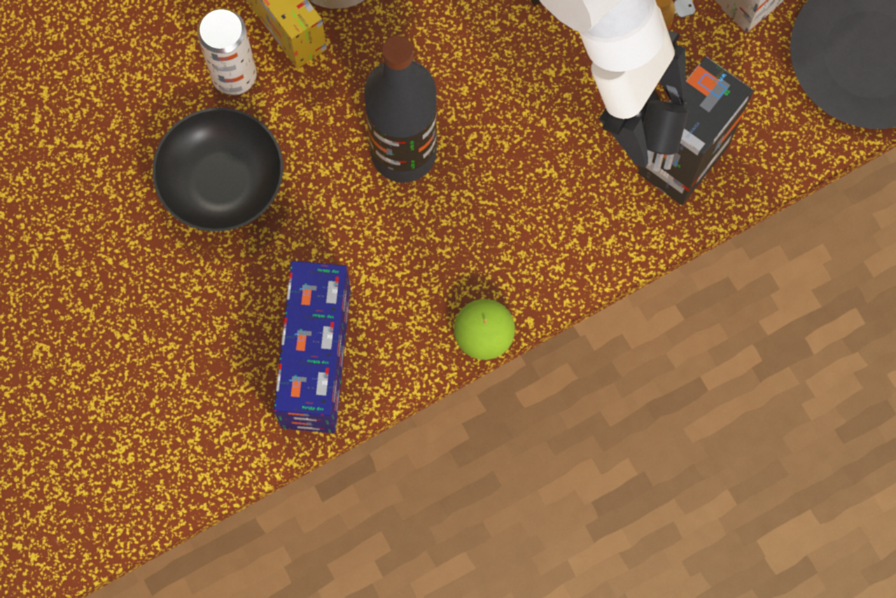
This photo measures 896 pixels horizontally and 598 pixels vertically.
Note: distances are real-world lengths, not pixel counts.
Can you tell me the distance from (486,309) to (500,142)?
0.735 ft

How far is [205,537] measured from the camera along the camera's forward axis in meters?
2.71

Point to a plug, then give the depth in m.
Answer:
(663, 131), 1.721 m

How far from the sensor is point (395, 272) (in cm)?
207.8

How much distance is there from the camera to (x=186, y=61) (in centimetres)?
214.3

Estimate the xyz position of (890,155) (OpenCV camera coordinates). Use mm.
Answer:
(690, -223, 2863)

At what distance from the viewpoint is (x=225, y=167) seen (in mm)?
2105

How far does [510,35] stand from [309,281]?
407 millimetres

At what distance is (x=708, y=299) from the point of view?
9.194 ft

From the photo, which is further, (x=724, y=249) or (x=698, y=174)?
(x=724, y=249)

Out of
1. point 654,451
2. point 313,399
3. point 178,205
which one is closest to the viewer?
point 313,399

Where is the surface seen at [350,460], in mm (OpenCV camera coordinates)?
(-145, 240, 2736)

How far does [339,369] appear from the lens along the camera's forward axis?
2010 mm

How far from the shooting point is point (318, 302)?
1.97 m

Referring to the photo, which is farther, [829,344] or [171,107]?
[829,344]

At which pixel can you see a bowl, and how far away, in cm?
(218, 169), 210.4 cm

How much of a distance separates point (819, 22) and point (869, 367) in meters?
0.79

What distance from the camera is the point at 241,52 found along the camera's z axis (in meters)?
2.03

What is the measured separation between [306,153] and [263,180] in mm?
60
